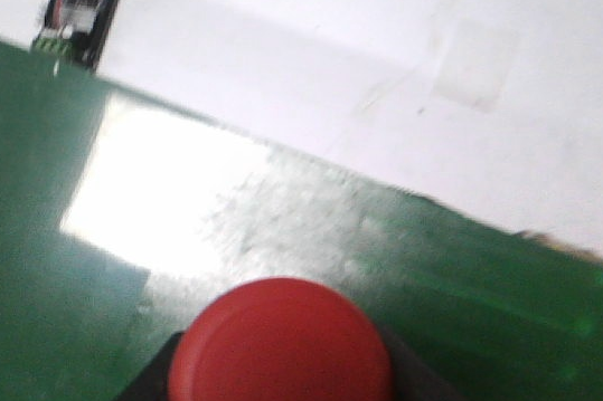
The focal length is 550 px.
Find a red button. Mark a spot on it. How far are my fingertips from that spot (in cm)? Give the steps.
Where the fingertips would meet: at (289, 372), depth ≈ 11.7 cm
Red button: at (280, 374), depth ≈ 9.0 cm
Forward = object depth − fingertip depth = 9.0 − 11.7 = -2.7 cm
Right of the fingertips ≈ -0.2 cm
Down from the fingertips ≈ -0.7 cm
Straight-line distance = √(forward² + right² + down²) = √((-2.7)² + (-0.2)² + (-0.7)²) = 2.8 cm
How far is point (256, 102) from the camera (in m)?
0.28
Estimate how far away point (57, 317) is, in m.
0.20
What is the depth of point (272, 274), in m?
0.19
